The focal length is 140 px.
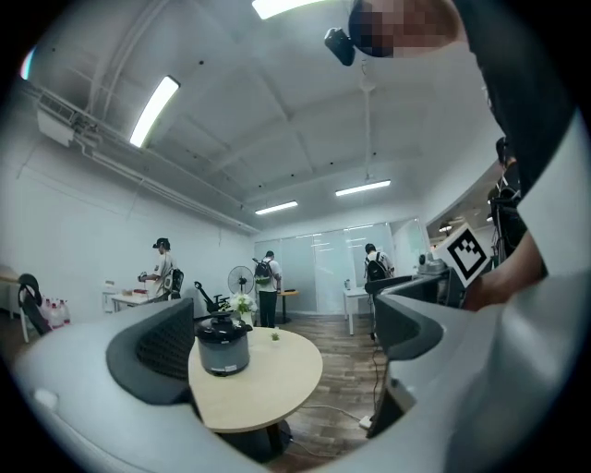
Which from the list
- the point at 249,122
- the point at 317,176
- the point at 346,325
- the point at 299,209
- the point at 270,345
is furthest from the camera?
the point at 299,209

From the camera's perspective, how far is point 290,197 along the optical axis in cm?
435.4

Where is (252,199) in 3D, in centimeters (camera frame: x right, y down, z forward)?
(-123.3, -109.0, 408.8)

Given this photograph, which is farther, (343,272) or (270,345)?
(343,272)

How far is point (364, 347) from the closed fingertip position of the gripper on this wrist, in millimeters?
2500

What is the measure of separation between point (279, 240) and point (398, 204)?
3855 mm

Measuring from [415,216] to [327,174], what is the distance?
9.051 feet

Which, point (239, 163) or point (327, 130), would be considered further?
point (239, 163)

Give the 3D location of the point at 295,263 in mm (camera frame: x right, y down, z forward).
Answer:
(63, 900, 4246)

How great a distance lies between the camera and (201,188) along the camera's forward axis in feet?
10.903

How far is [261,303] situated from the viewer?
2655 mm

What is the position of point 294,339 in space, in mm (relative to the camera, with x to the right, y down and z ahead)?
(8, 751, 859)

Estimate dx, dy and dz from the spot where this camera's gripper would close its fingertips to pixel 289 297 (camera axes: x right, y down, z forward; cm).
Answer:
(-11.5, 189.1, 394.2)

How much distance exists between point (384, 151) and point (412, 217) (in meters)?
1.952

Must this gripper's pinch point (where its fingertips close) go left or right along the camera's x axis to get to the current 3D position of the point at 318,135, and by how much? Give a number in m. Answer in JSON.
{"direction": "right", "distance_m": 0.504}

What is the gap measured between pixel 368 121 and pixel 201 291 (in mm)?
4856

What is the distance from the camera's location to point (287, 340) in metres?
0.846

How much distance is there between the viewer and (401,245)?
323.0cm

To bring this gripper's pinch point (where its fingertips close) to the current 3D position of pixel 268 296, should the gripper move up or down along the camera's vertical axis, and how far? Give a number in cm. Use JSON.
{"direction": "down", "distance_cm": 118.5}

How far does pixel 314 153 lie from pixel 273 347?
11.245 ft

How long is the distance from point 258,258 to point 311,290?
2166 mm

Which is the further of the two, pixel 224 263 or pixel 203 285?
pixel 224 263

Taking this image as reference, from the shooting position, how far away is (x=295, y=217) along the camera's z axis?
4.575 m

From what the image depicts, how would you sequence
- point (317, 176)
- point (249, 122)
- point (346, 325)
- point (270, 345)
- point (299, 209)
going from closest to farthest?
point (270, 345)
point (249, 122)
point (346, 325)
point (317, 176)
point (299, 209)

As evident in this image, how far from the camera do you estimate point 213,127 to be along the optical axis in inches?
78.76

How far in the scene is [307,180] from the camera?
3.429m

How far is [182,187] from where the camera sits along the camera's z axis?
2828 millimetres
